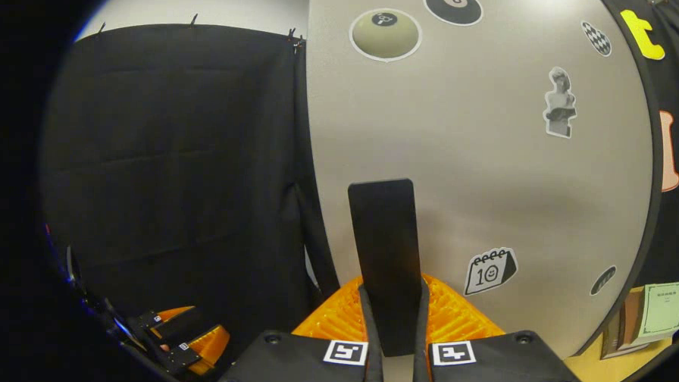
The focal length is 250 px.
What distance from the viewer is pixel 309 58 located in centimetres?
13.8

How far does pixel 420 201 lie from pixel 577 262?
144 millimetres

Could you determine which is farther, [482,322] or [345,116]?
[345,116]

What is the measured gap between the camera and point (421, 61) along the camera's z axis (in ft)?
0.397

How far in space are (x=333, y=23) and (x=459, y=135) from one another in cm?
12.5

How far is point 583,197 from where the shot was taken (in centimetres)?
10.5

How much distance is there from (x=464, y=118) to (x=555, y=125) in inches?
2.74

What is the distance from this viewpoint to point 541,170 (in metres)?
0.113

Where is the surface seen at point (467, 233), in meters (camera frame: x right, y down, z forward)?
(0.075, 0.030, 0.129)

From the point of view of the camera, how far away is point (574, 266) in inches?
4.35

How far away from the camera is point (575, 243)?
0.110m

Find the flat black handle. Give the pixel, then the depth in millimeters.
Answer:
(383,252), 105 millimeters

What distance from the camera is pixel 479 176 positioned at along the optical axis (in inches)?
4.83

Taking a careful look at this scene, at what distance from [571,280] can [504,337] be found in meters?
0.139

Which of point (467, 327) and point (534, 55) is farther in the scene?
point (534, 55)

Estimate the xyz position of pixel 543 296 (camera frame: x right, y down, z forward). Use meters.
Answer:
(0.148, 0.100, 0.119)

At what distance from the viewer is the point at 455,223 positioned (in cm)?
13.0

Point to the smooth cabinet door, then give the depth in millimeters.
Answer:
[488, 183], 122 millimeters
